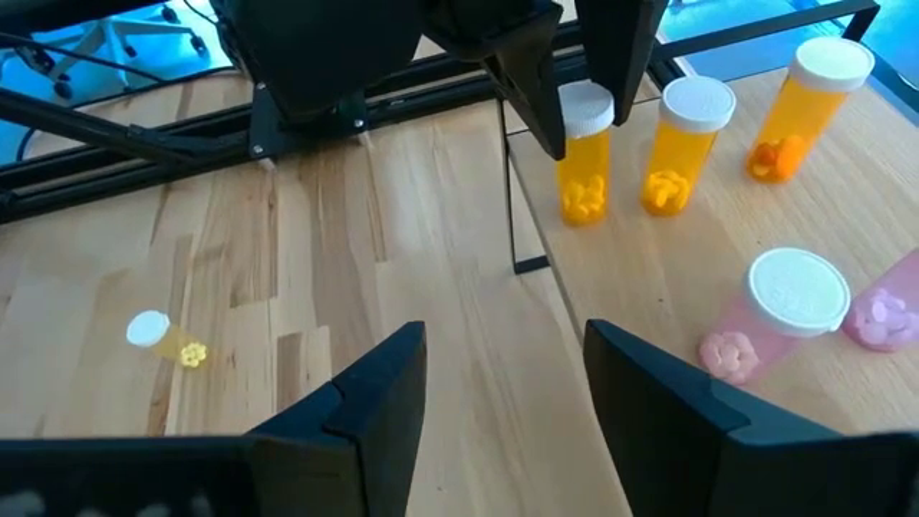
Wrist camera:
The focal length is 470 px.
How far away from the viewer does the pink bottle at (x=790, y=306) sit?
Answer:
5.1 in
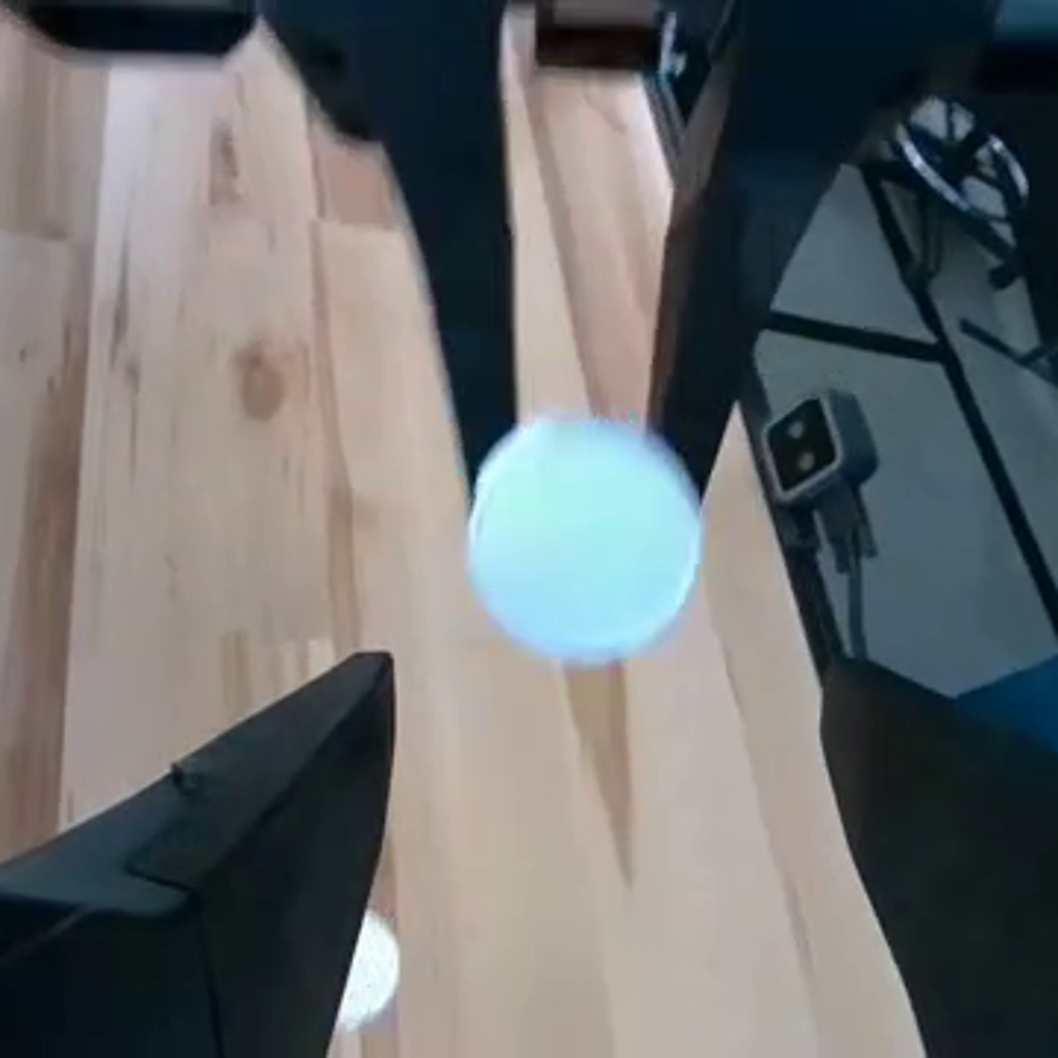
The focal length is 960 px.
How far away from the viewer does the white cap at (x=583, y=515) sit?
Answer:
4.2 in
